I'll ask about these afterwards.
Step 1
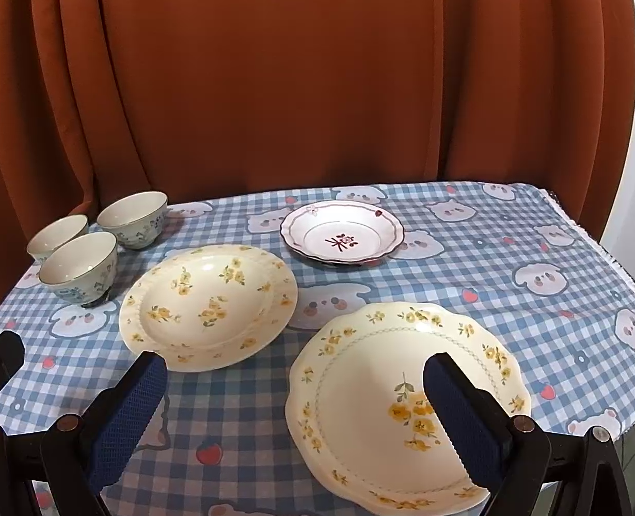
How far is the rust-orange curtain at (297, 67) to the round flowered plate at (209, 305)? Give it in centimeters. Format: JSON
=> {"result_cm": 42.2}
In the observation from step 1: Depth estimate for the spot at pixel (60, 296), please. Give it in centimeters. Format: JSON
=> {"result_cm": 30.4}
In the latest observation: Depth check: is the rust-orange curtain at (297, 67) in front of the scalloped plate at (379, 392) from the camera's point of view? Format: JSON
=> {"result": false}
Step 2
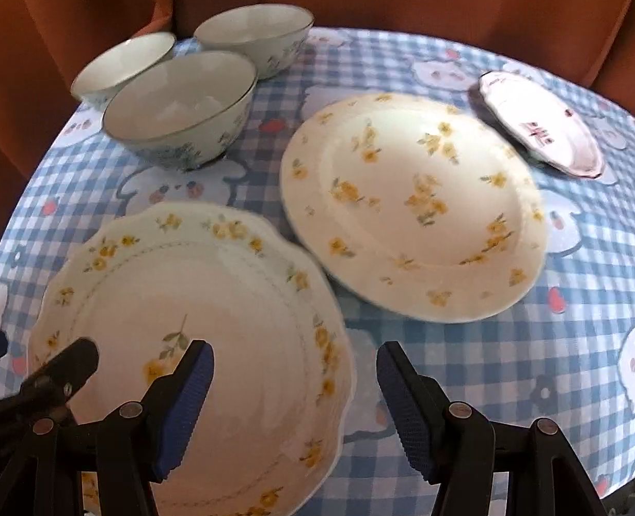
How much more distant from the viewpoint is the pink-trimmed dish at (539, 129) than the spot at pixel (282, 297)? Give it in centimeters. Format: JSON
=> {"result_cm": 10.9}
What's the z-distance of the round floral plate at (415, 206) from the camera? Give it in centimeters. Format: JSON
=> {"result_cm": 23.2}
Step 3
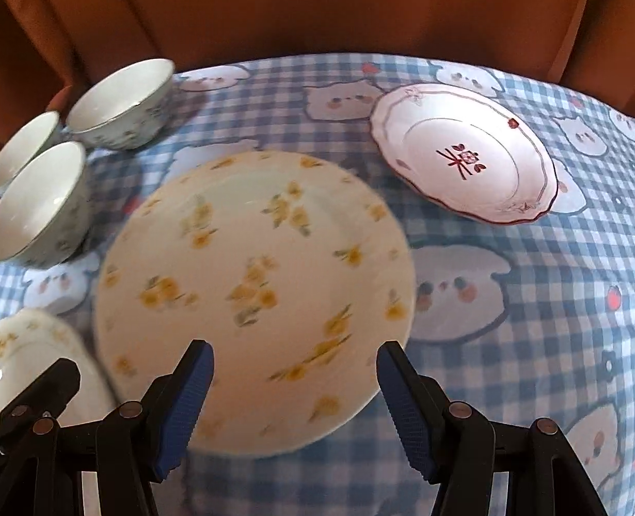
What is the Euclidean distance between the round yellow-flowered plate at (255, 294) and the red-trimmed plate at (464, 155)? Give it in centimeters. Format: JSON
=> {"result_cm": 22.1}
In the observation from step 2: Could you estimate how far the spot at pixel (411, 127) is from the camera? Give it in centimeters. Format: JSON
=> {"result_cm": 25.4}
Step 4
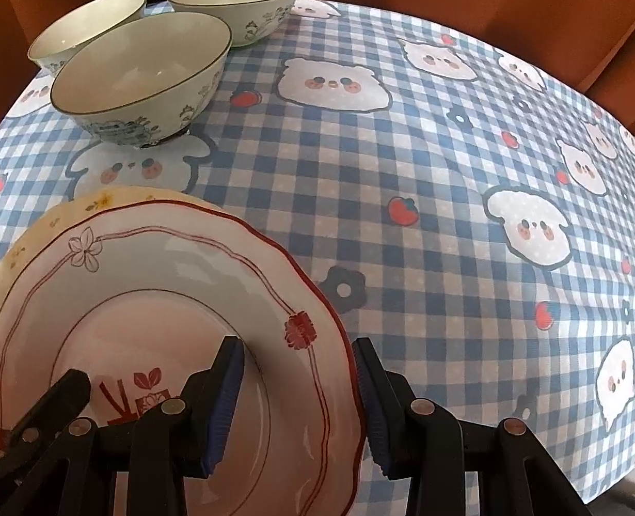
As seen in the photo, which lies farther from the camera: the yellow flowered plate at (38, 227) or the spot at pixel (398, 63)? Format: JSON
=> {"result": "spot at pixel (398, 63)"}
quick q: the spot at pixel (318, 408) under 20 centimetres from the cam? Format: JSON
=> {"result": true}
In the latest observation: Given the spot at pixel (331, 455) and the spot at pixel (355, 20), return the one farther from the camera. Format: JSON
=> {"result": "spot at pixel (355, 20)"}
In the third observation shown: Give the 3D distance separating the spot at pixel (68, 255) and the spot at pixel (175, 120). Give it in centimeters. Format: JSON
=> {"result_cm": 19.8}
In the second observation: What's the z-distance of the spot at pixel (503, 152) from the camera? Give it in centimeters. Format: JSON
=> {"result_cm": 22.9}
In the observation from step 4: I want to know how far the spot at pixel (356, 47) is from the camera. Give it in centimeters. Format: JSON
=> {"result_cm": 29.1}
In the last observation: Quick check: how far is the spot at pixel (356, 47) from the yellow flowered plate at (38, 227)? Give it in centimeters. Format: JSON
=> {"result_cm": 33.4}
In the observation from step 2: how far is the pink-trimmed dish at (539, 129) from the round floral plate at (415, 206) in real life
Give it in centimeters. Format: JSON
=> {"result_cm": 23.8}
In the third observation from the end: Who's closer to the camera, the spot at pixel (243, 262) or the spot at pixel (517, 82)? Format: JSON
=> {"result": "spot at pixel (243, 262)"}
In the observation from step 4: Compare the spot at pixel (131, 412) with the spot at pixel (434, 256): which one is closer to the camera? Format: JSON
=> {"result": "spot at pixel (131, 412)"}
